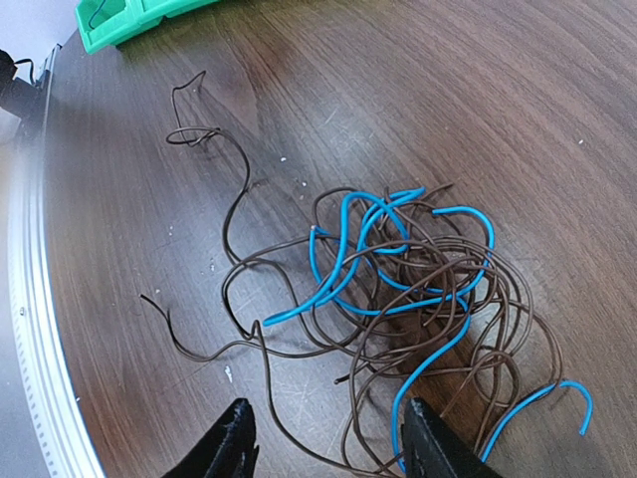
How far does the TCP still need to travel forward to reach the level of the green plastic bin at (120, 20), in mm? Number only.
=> 277
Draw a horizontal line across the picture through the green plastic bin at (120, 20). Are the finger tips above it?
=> no
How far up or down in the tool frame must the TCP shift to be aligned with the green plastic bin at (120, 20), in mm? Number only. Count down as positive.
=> -195
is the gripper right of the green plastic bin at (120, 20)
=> yes
